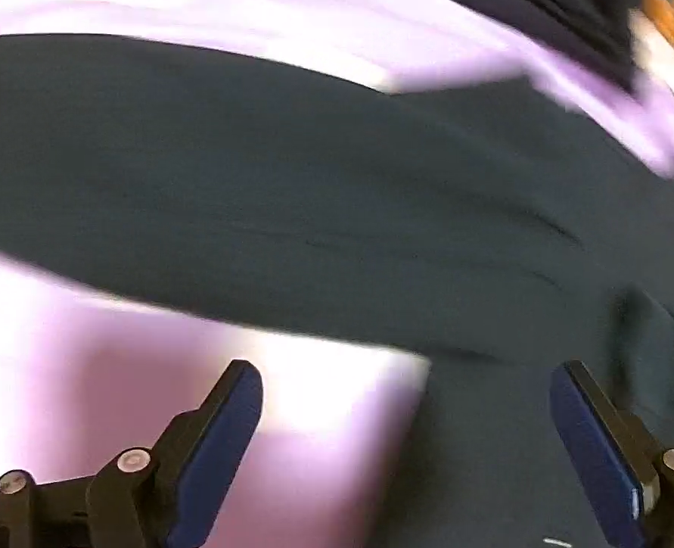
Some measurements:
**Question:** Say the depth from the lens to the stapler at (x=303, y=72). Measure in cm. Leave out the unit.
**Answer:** Not found

